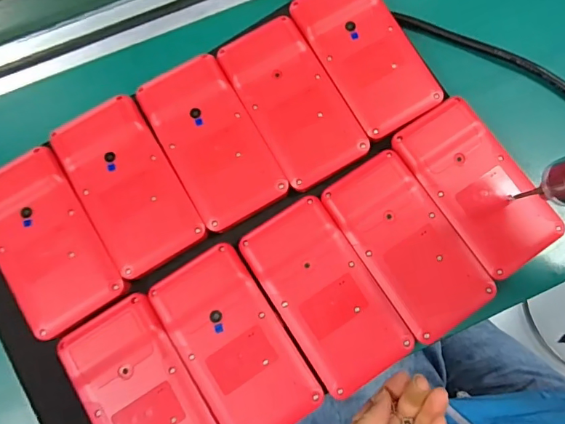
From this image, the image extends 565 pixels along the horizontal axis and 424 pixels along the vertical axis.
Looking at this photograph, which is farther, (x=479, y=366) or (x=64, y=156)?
(x=479, y=366)

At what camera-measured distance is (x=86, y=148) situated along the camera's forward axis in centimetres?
33.0

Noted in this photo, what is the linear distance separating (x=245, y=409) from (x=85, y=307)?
12.0cm

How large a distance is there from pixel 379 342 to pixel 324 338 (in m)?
0.035

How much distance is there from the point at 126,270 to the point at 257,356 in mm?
103

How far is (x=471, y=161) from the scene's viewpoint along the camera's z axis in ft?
0.944

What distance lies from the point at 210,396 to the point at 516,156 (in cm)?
28.8

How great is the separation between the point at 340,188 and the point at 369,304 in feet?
0.257

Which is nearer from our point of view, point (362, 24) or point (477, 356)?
point (362, 24)

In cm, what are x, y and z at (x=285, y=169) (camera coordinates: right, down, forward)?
(0.3, -3.0, 30.9)

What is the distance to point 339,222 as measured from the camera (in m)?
0.293

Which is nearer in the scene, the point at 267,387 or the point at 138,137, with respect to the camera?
the point at 267,387

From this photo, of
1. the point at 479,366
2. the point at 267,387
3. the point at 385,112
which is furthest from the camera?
the point at 479,366

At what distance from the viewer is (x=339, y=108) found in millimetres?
310

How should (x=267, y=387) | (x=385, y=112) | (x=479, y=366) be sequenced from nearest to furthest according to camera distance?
1. (x=267, y=387)
2. (x=385, y=112)
3. (x=479, y=366)

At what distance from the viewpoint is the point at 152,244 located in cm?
31.0

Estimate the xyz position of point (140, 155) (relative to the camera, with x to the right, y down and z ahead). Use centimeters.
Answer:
(-9.5, -3.9, 32.3)

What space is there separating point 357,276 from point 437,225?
0.063 metres

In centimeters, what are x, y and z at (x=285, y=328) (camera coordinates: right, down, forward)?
(0.3, 7.3, 28.3)

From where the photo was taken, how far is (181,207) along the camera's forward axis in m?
0.313

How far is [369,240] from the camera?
28.7 centimetres

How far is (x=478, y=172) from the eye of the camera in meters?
0.286

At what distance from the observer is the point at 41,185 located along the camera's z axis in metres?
0.328
